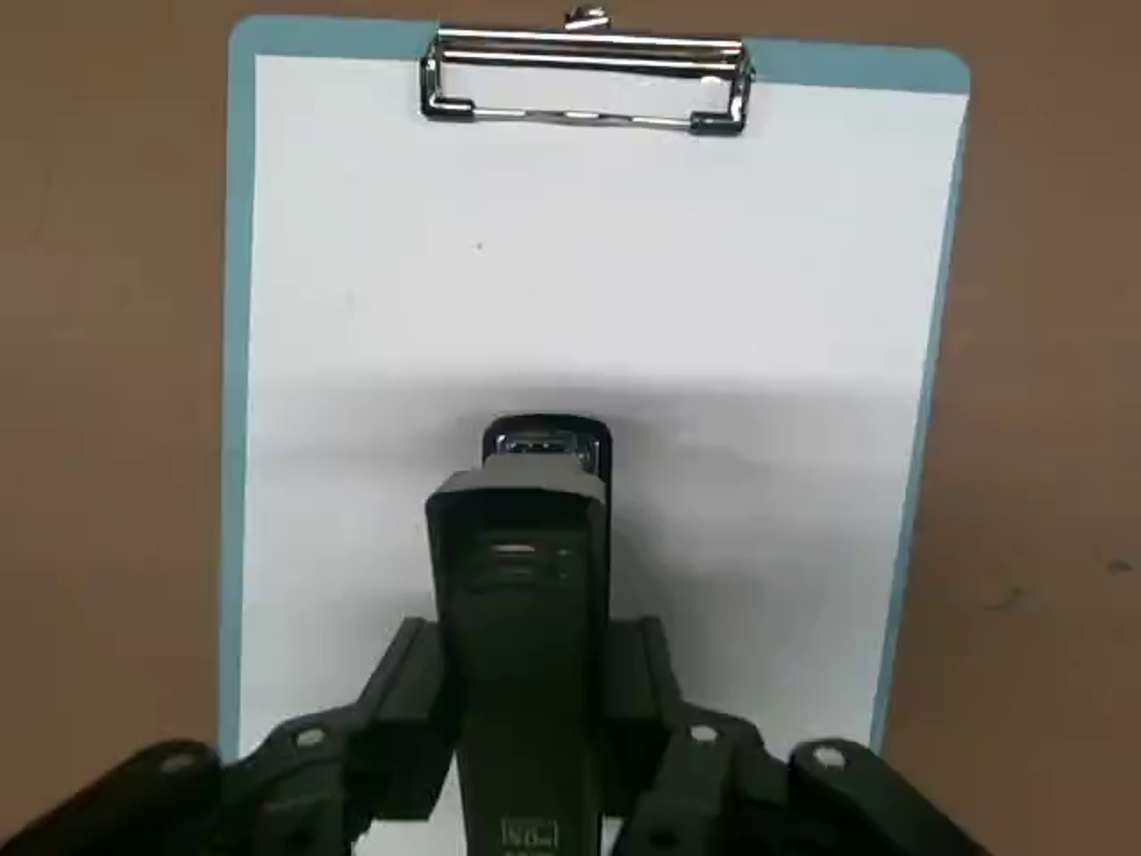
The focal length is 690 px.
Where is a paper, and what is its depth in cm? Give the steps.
Position in the image: (355, 304)
Edges: (246, 402), (917, 428)
Apparent span = sqrt((917 - 246)^2 + (428 - 402)^2) = 672 px
True span ≈ 21.2 cm
Distance = focal length * true span / apparent span = 690 * 21.2 / 672 = 21.8 cm
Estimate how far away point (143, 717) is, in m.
0.240
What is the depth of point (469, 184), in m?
0.209
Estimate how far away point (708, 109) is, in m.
0.201
